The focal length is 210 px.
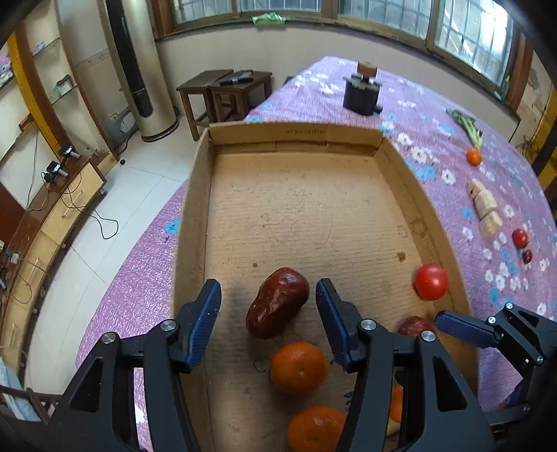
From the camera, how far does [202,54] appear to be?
117.2cm

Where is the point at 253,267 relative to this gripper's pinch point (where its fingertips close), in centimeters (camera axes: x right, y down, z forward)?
(-1.0, -0.6, 2.5)

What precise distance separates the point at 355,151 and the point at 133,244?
1216 mm

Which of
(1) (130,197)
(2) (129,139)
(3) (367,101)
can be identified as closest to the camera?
(3) (367,101)

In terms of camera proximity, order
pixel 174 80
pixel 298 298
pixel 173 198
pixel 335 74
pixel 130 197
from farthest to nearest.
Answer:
pixel 174 80, pixel 130 197, pixel 335 74, pixel 173 198, pixel 298 298

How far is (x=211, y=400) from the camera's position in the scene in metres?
0.103

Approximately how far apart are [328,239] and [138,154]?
187.2 centimetres

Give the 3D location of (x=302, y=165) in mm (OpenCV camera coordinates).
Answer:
(36, -65, 217)

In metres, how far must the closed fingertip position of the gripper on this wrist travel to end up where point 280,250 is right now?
0.038

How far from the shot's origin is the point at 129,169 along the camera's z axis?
1406 mm

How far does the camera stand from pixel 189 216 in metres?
0.144

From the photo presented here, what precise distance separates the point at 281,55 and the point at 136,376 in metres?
1.542

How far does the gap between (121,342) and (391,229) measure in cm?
21.6

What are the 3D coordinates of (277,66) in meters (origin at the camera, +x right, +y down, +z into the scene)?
(0.063, -1.065, 1.119)

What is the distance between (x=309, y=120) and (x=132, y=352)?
1.027 ft

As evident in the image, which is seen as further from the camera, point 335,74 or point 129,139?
point 129,139

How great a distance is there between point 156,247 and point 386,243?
20.6 cm

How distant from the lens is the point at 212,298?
0.337 feet

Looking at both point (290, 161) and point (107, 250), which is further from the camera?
point (107, 250)

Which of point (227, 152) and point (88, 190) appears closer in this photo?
point (227, 152)

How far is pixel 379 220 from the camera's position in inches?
7.21

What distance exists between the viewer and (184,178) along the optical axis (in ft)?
4.288

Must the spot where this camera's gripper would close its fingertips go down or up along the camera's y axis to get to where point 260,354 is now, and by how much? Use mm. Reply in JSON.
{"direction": "down", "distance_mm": 47}

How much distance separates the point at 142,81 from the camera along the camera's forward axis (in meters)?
1.120

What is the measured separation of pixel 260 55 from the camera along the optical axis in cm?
108.3

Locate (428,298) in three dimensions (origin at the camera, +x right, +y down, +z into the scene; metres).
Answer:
(0.130, 0.058, 0.131)

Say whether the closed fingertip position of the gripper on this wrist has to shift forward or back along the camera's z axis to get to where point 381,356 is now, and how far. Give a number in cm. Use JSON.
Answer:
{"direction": "back", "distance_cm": 7.4}
